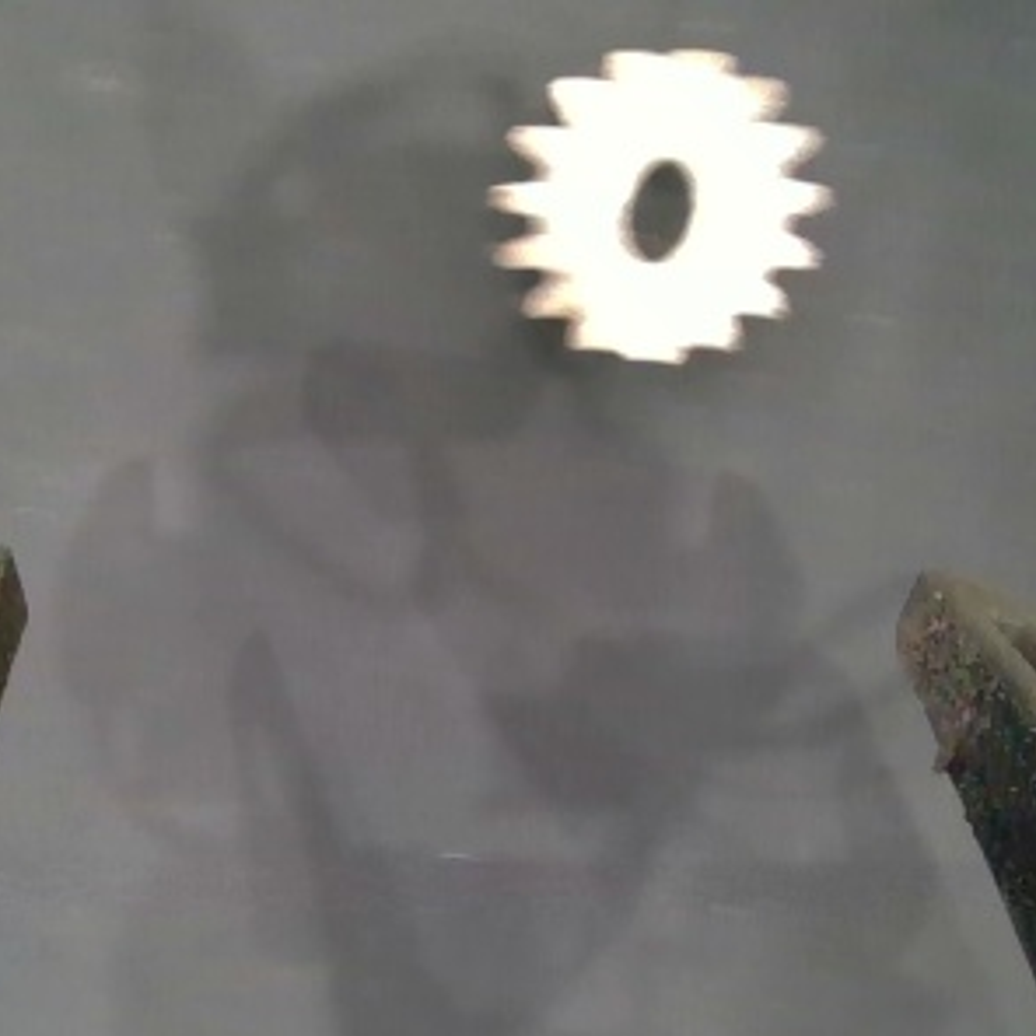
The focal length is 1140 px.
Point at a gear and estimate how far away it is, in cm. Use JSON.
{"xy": [673, 110], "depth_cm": 15.8}
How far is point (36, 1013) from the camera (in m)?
0.238
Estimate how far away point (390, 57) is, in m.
0.176
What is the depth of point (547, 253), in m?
0.164
